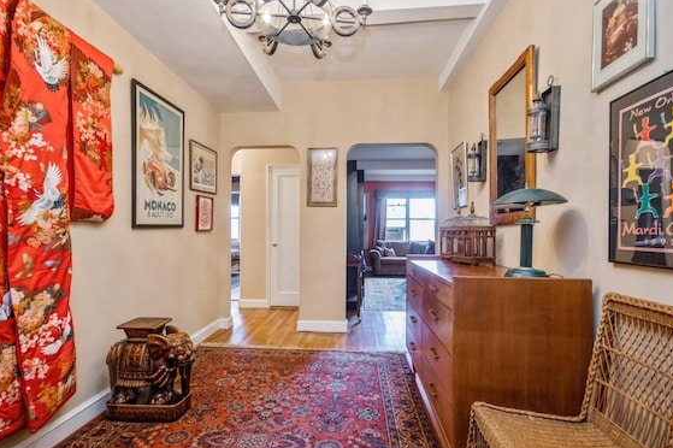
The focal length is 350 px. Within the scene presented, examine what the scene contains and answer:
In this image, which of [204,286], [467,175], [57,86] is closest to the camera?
[57,86]

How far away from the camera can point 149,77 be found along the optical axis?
272 centimetres

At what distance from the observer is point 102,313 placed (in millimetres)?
2136

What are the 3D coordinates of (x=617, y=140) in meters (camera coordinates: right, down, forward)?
(1.05, -0.31, 1.36)

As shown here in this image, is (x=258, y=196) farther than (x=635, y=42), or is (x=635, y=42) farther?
(x=258, y=196)

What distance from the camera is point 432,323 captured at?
1915 millimetres

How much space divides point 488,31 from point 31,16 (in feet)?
9.31

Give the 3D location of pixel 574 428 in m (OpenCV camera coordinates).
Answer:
(0.84, 0.72, 1.25)

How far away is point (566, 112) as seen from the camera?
1715 millimetres

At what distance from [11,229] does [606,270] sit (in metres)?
2.51

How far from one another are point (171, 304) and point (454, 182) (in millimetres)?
2912

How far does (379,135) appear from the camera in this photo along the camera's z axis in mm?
3966

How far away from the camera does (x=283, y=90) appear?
13.2 ft

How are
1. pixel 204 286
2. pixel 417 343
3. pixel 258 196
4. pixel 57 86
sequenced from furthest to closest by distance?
pixel 258 196 > pixel 204 286 > pixel 417 343 > pixel 57 86

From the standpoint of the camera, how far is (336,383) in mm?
2556

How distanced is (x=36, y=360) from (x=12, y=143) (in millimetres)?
986

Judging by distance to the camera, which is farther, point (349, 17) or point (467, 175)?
point (467, 175)

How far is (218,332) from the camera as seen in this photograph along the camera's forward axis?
386 cm

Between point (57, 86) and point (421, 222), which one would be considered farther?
point (421, 222)

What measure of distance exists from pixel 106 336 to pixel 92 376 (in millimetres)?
239

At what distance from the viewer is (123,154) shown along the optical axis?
237 cm

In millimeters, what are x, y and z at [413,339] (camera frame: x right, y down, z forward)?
(562, 849, 2560)

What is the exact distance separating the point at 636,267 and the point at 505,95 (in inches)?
58.1
